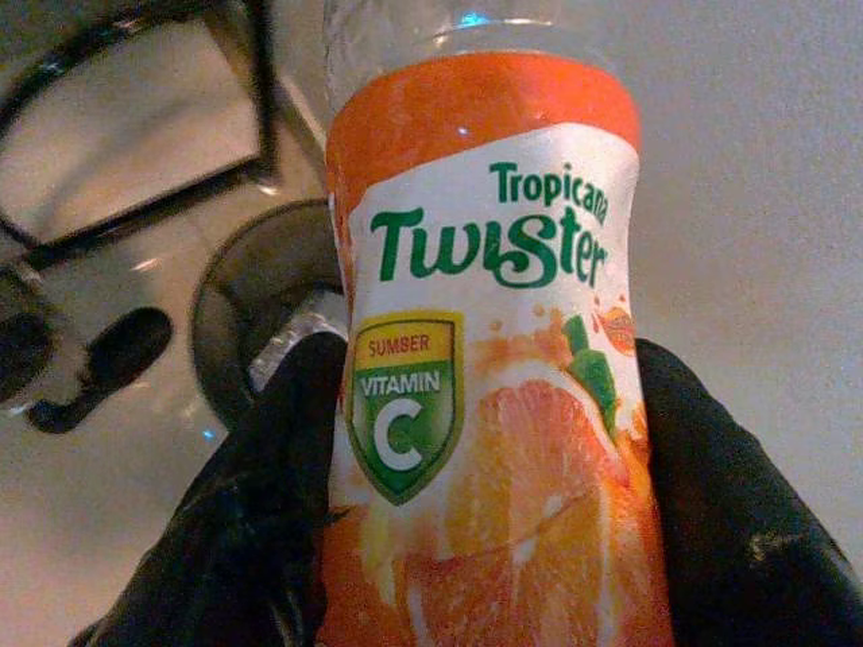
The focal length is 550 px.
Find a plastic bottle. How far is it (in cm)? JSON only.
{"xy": [492, 504], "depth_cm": 6.2}
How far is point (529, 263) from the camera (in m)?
0.069
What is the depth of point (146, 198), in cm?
63.4
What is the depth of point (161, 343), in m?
0.642
